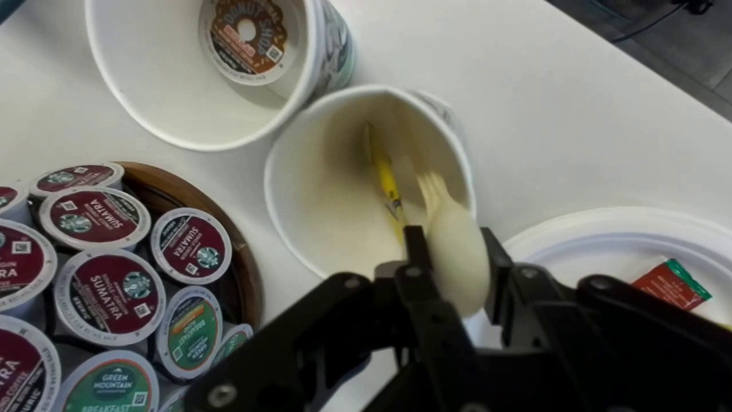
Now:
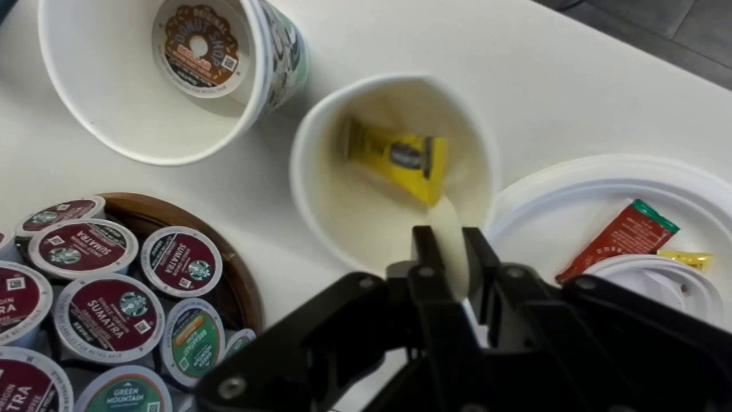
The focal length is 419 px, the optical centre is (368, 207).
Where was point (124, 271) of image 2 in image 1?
[133, 248]
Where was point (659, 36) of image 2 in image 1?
[700, 85]
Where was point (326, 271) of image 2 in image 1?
hidden
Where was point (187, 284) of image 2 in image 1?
[194, 270]
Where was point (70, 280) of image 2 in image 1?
[76, 251]
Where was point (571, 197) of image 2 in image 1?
[602, 245]
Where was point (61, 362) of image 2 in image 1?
[54, 337]
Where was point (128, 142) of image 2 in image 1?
[160, 121]
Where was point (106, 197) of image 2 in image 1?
[125, 166]
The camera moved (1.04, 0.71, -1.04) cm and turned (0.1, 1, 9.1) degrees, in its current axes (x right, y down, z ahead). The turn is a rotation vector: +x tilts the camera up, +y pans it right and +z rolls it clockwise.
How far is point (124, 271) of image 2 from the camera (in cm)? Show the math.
Same point in image 1: (133, 248)
Lens distortion: small
Corrected for the turn = (133, 248) rotated by (-0.1, -1, -9.1) degrees = (133, 287)
Disparity in y = 287 - 271 = 16 px
Pixels from centre = 287 - 207 = 80 px
Depth = (focal length * move down - pixels from centre * move ahead) / disparity = (419 * 0.71 - 80 * (-1.04)) / 16 = (297.49 - (-83.2)) / 16 = 380.69 / 16 = 23.8 cm
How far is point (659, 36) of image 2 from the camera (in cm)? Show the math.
Same point in image 1: (700, 85)
Lens distortion: small
Corrected for the turn = (700, 85) rotated by (-0.1, -1, -9.1) degrees = (665, 38)
Disparity in x = 665 - 659 = 6 px, too small to triangulate
Estimated depth ≈ 97.8 cm
